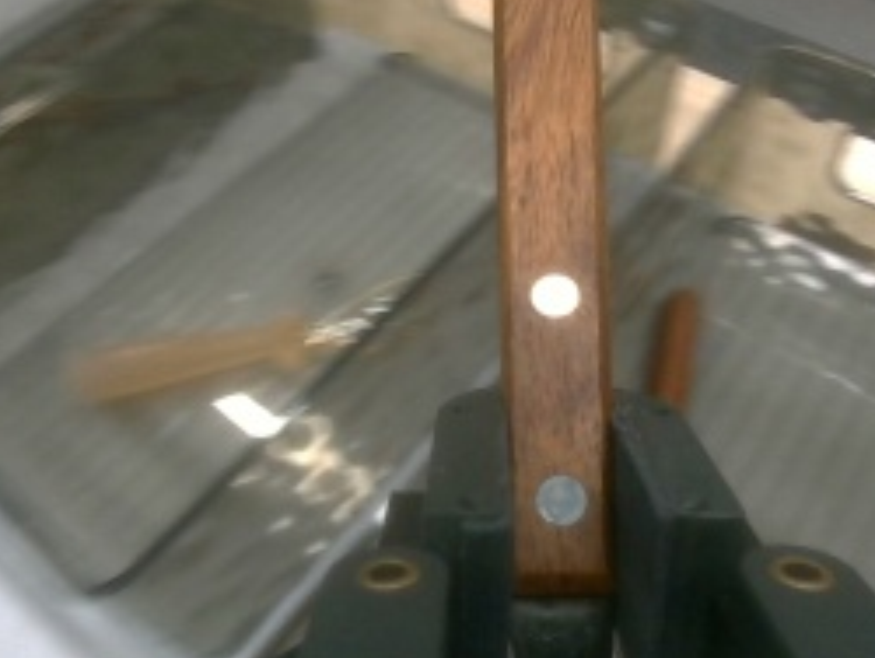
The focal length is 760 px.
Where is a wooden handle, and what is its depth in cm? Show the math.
Pixel: (551, 173)
Edges: (505, 288), (603, 285)
Size in pixels = √((603 - 505)² + (288 - 285)²) = 98 px
True size ≈ 1.2 cm
Depth = focal length × true size / size in pixels = 760 × 1.2 / 98 = 9.3 cm
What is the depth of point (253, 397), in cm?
27.2
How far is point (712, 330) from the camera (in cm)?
28.3
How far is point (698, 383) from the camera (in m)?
0.271
